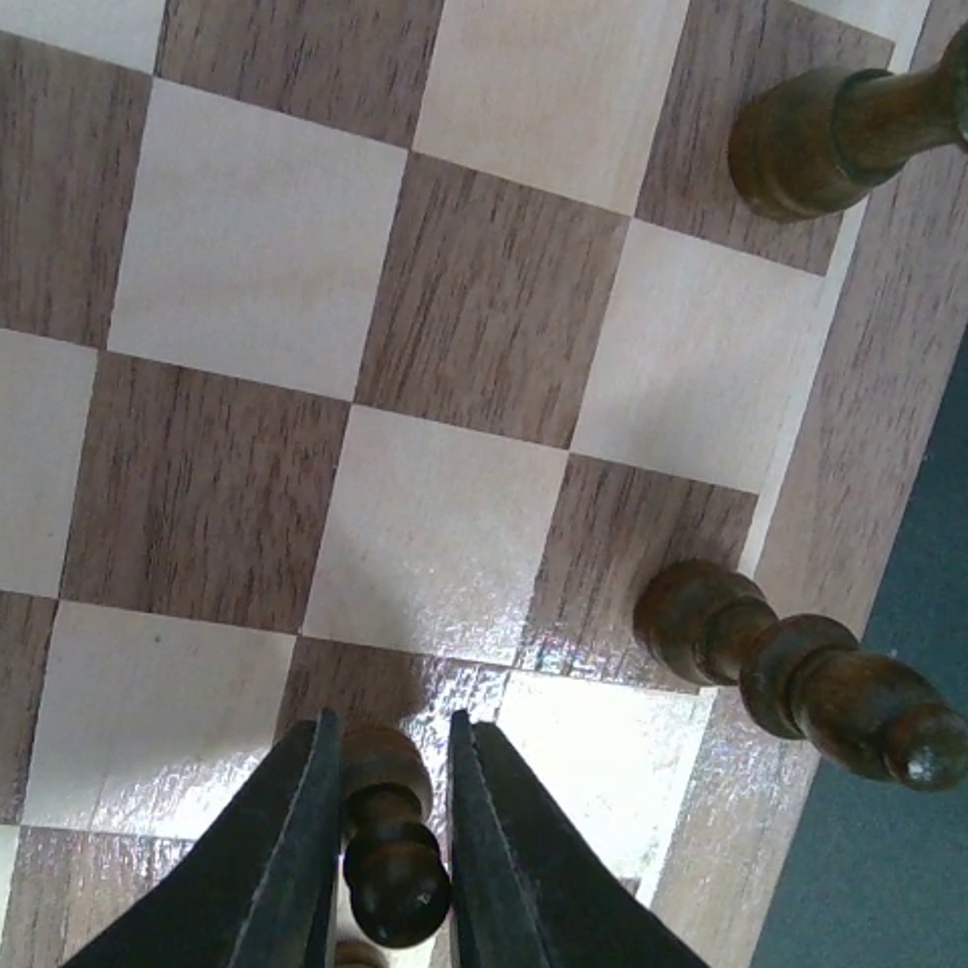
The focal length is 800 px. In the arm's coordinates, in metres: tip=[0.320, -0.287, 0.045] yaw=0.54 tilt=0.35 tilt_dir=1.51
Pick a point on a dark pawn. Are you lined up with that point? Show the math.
Dark pawn: pixel (394, 860)
Going straight down, the gripper lands at: (397, 762)
Gap right in the picture: about -0.003 m
Gap up in the picture: about -0.005 m
Picture right, in the arm's axes = (cos(yaw), sin(yaw)) = (cos(0.54), sin(0.54)) = (0.858, 0.514)
Picture up, in the arm's axes = (-sin(yaw), cos(yaw)) = (-0.514, 0.858)
Move = gap right * picture right + gap up * picture up = -0.003 * (0.858, 0.514) + (-0.005) * (-0.514, 0.858) = (0.000, -0.006) m
Goal = tip + move = (0.320, -0.287) + (0.000, -0.006) = (0.320, -0.293) m
Distance to move = sqrt(0.000^2 + (-0.006)^2) = 0.006 m
Lined up (within 0.02 m)? 0.006 < 0.02, so yes
